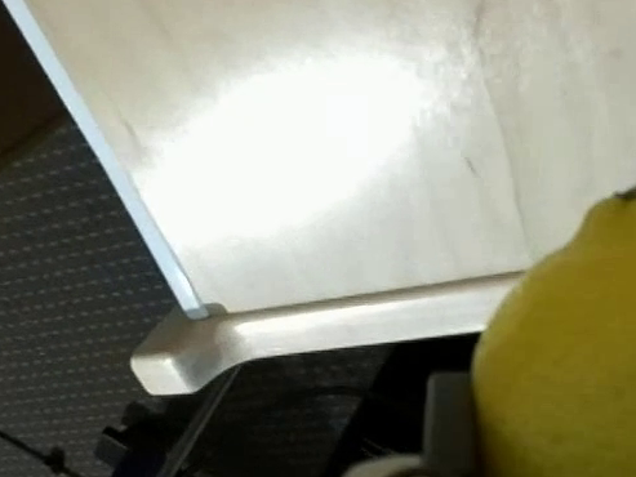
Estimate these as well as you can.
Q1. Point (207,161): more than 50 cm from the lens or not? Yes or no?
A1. No

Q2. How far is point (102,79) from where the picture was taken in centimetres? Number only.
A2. 30.8

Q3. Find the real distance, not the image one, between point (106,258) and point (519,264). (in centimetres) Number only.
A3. 115.5

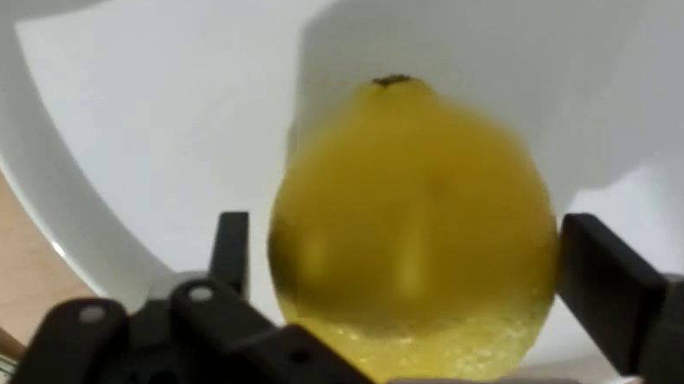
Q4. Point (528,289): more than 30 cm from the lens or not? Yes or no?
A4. No

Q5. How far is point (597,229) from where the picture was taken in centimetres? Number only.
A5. 15.4

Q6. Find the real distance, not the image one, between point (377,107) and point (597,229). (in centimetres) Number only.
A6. 5.8

